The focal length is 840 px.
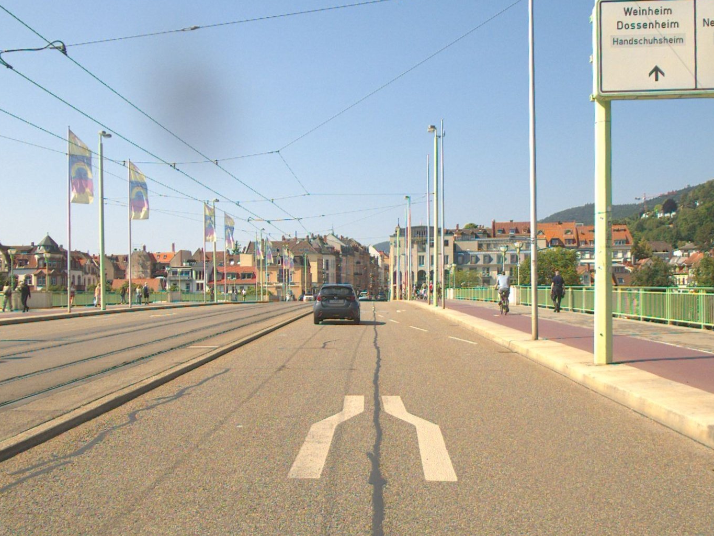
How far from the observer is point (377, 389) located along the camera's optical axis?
12531 millimetres

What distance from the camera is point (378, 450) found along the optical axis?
25.5 feet

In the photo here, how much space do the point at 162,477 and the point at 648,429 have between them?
207 inches

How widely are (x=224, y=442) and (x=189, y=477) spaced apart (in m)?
1.57

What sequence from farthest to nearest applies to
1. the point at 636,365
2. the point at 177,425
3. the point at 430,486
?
1. the point at 636,365
2. the point at 177,425
3. the point at 430,486

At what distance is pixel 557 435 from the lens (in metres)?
8.68

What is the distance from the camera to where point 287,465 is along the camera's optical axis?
7186 millimetres

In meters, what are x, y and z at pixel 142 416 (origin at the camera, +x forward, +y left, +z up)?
(9.65, 2.46, -1.62)

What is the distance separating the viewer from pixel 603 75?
549 inches

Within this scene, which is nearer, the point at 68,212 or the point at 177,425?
the point at 177,425

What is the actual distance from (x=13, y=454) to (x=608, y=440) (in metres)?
5.66

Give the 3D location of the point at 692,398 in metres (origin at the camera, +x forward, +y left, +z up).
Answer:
(9.94, -3.93, -1.46)

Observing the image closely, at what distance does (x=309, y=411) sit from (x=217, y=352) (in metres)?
7.68

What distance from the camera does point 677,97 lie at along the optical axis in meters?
14.1

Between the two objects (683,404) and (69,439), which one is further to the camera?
(683,404)

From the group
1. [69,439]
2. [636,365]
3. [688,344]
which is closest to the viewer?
[69,439]

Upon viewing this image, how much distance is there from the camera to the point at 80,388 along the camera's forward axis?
11574 millimetres

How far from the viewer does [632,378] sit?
12.1 meters

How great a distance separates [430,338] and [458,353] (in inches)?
196

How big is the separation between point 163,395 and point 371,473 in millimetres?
5340

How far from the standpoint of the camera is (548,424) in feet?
30.8

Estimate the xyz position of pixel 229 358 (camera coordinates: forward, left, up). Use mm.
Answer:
(17128, 2583, -1753)

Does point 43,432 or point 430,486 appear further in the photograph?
point 43,432
